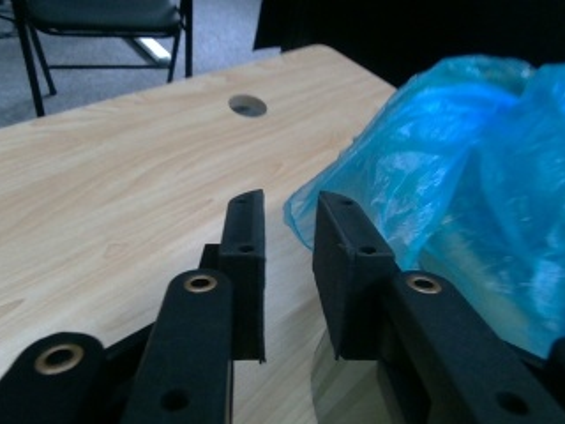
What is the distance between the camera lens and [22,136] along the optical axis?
1.190ft

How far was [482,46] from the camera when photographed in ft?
3.510

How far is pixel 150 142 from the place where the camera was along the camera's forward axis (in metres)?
0.401

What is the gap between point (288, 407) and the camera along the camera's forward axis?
259mm

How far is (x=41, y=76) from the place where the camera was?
1.354 metres

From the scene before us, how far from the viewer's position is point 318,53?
0.635 meters

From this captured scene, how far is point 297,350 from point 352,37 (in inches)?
51.52

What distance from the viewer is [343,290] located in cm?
8.1

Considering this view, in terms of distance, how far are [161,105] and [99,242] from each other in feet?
0.683

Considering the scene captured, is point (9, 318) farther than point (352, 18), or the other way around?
point (352, 18)

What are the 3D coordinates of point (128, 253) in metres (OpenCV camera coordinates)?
(-0.127, 0.034, 0.306)

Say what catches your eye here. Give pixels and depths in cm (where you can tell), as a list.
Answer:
- counter [57, 204]: 32.1 cm
- blue plastic bag [489, 177]

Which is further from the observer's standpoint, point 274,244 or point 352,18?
point 352,18

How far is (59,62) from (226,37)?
822 millimetres

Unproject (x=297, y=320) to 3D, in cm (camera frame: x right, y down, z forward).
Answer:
(1.1, 8.5, 30.4)

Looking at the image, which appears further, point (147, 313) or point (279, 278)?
point (279, 278)

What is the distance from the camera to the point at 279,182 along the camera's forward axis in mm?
405

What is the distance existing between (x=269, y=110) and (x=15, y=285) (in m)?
0.341
